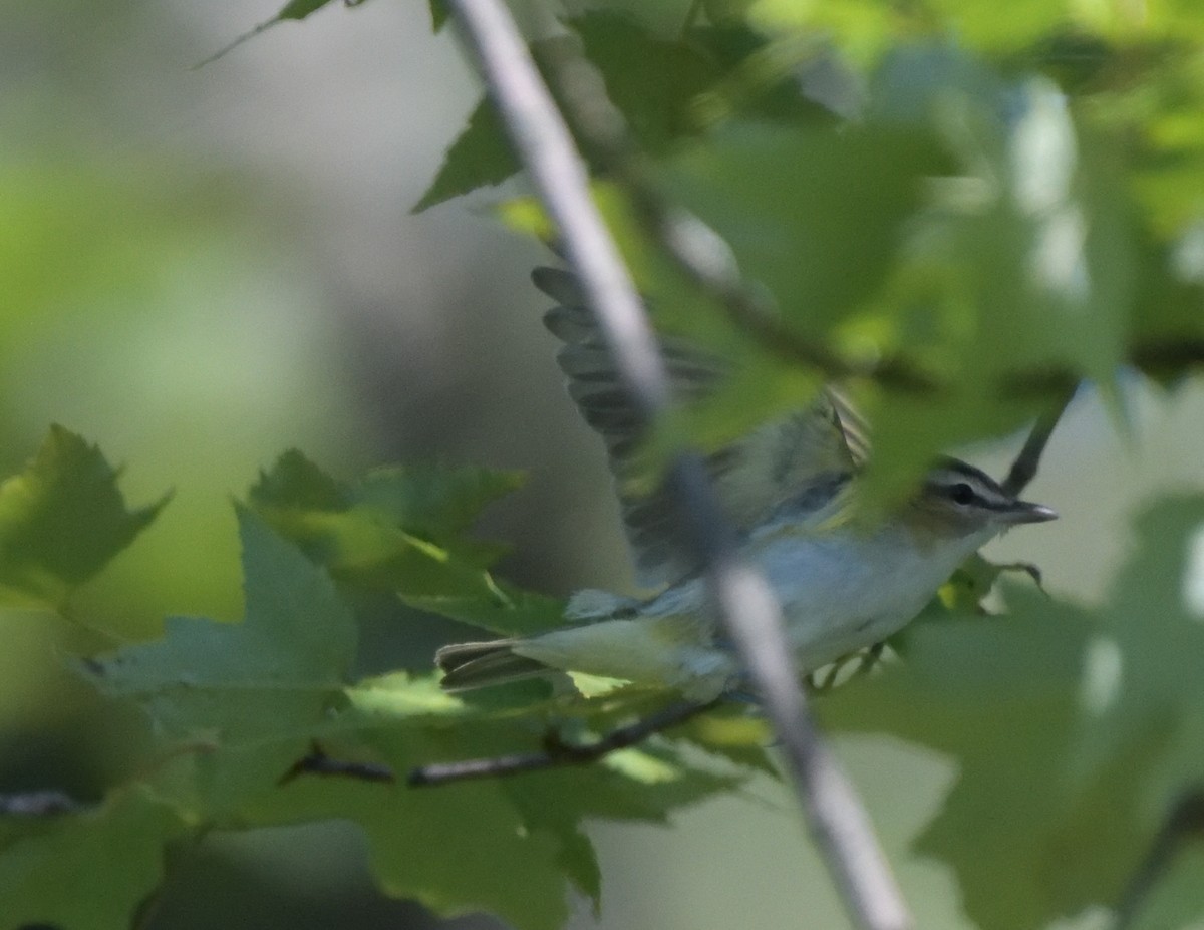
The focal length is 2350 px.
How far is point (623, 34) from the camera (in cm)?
41.1
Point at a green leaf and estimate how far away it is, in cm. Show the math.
Position in the image: (403, 536)
Edges: (261, 479), (560, 604)
Span in the image = sqrt((560 - 261)^2 + (604 - 479)^2) = 324 px
Real span: about 6.2 cm
Distance from the camera = focal length * real span / span in the image = 2350 * 6.2 / 324 = 45.0 cm
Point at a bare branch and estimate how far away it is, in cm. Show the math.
Position in the image: (559, 749)
Edges: (411, 786), (717, 701)
Span in the image = sqrt((717 - 411)^2 + (786 - 701)^2) = 318 px
Real span: about 5.9 cm
Distance from the camera = focal length * real span / span in the image = 2350 * 5.9 / 318 = 43.6 cm
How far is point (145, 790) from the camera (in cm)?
42.9
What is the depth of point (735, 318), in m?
0.294
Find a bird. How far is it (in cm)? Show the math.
Position in the image: (769, 518)
Edges: (435, 653), (1052, 514)
Span in the image = sqrt((1052 - 435)^2 + (653 - 514)^2) = 632 px
Real span: about 15.1 cm
Distance from the camera = focal length * real span / span in the image = 2350 * 15.1 / 632 = 56.1 cm
